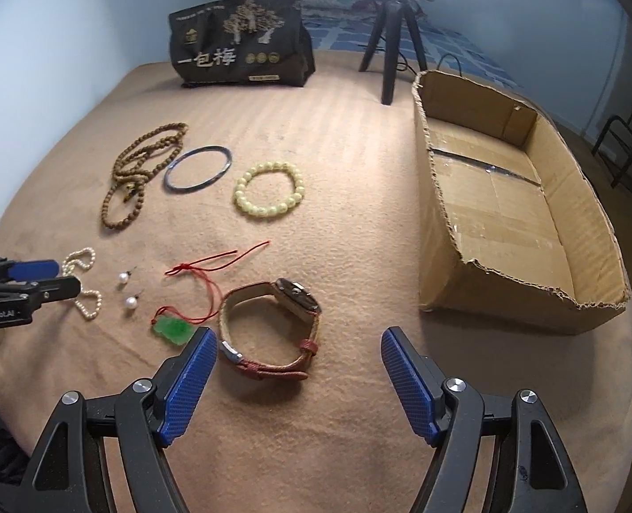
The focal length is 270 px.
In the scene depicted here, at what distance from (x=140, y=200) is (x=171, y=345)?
0.464ft

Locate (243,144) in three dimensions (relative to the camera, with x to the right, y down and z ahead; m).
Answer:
(-0.072, -0.114, 0.252)

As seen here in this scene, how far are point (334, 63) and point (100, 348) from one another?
0.514m

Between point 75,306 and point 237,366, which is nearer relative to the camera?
point 237,366

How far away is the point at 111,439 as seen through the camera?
4.33 inches

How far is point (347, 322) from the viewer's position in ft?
0.518

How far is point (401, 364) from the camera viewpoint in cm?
9.3

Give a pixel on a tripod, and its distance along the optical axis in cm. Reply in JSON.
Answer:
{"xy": [389, 40], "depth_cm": 26.4}

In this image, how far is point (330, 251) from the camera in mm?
183

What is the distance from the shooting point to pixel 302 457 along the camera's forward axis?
0.383 feet

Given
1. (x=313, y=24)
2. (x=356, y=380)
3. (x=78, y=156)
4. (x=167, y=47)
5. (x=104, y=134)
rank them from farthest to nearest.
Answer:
(x=313, y=24)
(x=167, y=47)
(x=104, y=134)
(x=78, y=156)
(x=356, y=380)

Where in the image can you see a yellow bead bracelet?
(269,190)

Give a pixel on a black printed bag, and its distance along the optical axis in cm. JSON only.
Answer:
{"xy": [238, 40], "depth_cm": 29.2}

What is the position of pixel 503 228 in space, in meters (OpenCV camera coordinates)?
(0.156, -0.024, 0.188)

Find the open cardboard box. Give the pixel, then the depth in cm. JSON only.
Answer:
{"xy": [504, 212], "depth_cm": 19.8}

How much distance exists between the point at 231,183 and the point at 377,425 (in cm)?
21.1

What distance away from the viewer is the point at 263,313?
0.161 metres

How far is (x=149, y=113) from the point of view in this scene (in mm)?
321

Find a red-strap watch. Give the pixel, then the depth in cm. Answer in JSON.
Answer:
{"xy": [274, 332], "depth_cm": 15.5}

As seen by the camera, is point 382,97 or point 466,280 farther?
point 382,97

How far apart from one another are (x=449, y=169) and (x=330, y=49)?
1.556 ft

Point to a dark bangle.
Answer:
(198,169)

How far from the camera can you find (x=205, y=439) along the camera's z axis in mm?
119
